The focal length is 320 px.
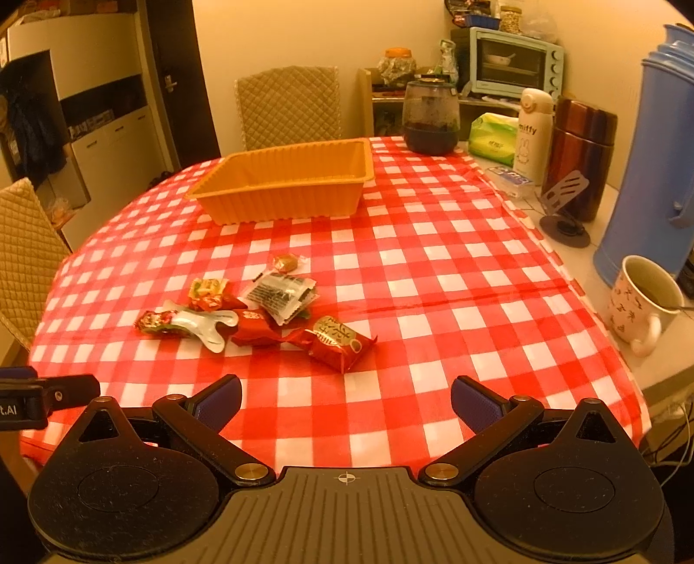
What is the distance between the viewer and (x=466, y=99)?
1013 millimetres

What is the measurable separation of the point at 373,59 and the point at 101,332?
1.48 m

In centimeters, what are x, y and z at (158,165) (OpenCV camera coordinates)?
(-186.8, -134.6, 264.6)

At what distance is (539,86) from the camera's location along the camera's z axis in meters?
0.97

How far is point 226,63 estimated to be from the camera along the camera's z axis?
44.95 inches

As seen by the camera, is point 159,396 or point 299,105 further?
point 299,105

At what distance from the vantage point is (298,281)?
0.29 meters

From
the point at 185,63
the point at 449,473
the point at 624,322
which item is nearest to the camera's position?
the point at 449,473

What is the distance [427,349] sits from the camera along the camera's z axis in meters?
0.27

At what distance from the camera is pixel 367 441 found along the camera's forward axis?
21.9cm

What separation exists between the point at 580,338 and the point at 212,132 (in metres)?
3.38

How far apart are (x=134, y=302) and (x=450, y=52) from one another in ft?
4.64

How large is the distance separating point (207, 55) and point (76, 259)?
125.9 centimetres

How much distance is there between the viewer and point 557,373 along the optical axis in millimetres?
238

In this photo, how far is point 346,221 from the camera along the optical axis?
1.437ft

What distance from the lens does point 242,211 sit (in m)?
0.44

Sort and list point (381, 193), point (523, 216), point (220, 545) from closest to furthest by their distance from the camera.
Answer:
point (220, 545)
point (523, 216)
point (381, 193)

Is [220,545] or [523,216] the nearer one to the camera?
[220,545]

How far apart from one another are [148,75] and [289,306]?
11.081ft

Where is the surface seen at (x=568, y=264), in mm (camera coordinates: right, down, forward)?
(289, -46, 348)

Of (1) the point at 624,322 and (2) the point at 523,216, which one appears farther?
(2) the point at 523,216

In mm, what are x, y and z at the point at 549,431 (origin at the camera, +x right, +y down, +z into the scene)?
(59, 38, 75)

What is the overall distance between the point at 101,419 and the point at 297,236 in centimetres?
37.5
